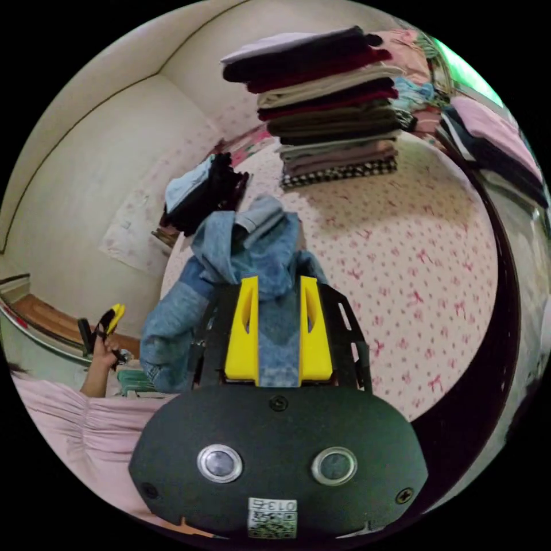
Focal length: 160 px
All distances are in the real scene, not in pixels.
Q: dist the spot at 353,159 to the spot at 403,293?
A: About 0.363 m.
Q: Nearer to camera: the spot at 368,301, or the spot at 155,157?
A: The spot at 368,301.
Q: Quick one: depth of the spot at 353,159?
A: About 0.335 m.
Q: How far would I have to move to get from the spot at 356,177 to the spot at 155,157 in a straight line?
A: About 2.448 m.
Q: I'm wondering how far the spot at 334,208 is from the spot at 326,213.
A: About 0.023 m.
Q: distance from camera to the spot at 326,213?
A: About 0.380 m.
